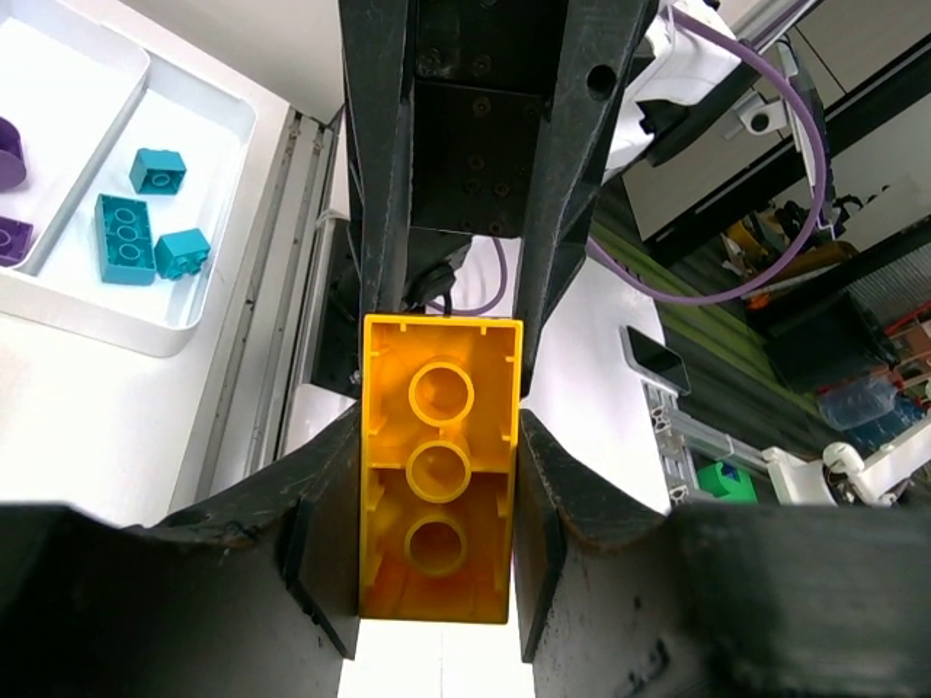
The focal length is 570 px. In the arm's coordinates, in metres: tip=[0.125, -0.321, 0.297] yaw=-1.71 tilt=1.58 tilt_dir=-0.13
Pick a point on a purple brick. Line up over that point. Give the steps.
Purple brick: pixel (15, 231)
Where the gripper would land: (158, 634)
Error right in the picture ≈ -0.167 m
Error up in the picture ≈ 0.207 m
Picture right, in the arm's axes = (cos(yaw), sin(yaw)) = (cos(-1.71), sin(-1.71)) = (-0.139, -0.990)
Picture up, in the arm's axes = (-sin(yaw), cos(yaw)) = (0.990, -0.139)
Move = error right * picture right + error up * picture up = -0.167 * (-0.139, -0.990) + 0.207 * (0.990, -0.139) = (0.228, 0.137) m
Goal = tip + move = (0.125, -0.321) + (0.228, 0.137) = (0.353, -0.184) m
Length of the move = sqrt(0.228^2 + 0.137^2) = 0.266 m
Lined up to begin with (within 0.02 m)? 0.266 >= 0.02, so no
